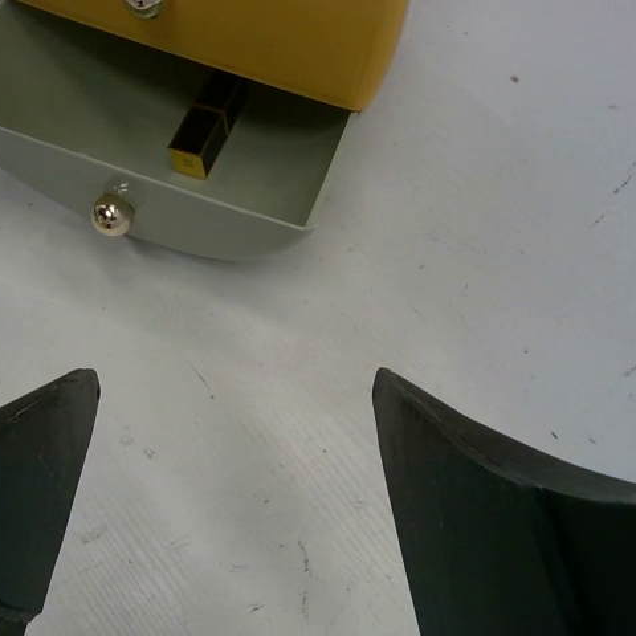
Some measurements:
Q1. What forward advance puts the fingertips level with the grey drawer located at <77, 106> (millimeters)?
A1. The grey drawer located at <77, 106>: 238 mm.

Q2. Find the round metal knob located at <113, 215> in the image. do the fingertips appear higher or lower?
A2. In the image, the fingertips appear lower than the round metal knob located at <113, 215>.

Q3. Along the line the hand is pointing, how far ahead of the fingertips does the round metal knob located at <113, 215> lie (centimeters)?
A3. 13.9 cm in the pointing direction.

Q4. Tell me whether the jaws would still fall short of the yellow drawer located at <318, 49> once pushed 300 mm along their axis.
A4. No.

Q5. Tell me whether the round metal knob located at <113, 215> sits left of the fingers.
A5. Yes.

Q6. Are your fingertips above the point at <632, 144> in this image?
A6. No.

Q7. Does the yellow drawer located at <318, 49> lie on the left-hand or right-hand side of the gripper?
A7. It's right for the yellow drawer located at <318, 49>.

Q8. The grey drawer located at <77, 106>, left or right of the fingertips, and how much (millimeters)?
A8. 111 mm left to line up with the grey drawer located at <77, 106>.

